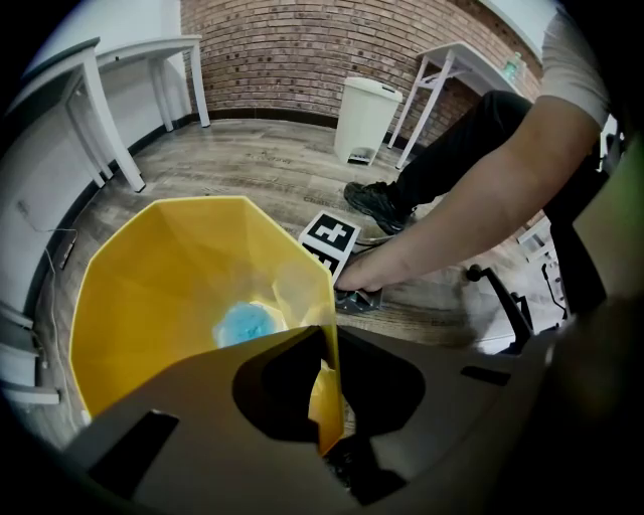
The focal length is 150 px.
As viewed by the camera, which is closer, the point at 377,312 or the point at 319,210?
the point at 377,312

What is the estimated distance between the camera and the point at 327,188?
0.587 metres

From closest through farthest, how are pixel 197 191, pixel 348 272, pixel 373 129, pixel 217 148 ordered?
pixel 348 272 < pixel 197 191 < pixel 373 129 < pixel 217 148

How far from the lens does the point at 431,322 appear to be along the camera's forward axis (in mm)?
377

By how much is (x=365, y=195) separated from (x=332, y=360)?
1.789 ft

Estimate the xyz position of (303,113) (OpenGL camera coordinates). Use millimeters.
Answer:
(-149, 1112, -936)

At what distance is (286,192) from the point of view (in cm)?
53.7

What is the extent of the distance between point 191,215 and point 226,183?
552 millimetres

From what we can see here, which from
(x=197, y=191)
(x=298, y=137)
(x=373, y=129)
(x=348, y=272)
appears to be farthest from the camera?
(x=298, y=137)

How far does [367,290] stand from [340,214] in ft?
1.156

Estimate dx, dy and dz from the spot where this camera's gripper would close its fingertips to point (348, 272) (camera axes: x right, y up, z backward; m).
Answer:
(0.030, 0.027, -0.104)

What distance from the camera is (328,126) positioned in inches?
39.41

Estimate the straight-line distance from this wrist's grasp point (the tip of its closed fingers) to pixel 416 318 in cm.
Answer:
39.8

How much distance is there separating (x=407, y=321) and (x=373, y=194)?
1.419 feet

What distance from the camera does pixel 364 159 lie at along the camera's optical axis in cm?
70.9

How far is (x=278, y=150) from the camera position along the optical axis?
2.302 ft

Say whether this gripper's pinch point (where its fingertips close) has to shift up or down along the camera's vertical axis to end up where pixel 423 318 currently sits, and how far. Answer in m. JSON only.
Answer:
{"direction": "down", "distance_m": 0.138}

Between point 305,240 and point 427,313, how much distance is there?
1.459 feet

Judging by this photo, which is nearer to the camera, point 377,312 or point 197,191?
point 377,312

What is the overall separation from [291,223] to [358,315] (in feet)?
1.086

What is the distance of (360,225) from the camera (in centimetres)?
51.2

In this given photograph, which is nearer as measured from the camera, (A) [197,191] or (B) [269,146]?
(A) [197,191]

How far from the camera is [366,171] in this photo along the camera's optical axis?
71.9 centimetres

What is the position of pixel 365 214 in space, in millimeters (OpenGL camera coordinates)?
(163, 147, -546)

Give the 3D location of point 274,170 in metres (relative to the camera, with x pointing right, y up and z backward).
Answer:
(-0.210, 0.366, -0.600)

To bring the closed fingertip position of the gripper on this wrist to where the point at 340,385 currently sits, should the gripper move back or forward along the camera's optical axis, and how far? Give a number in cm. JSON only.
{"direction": "back", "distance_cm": 2.7}

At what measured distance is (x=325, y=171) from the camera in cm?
65.1
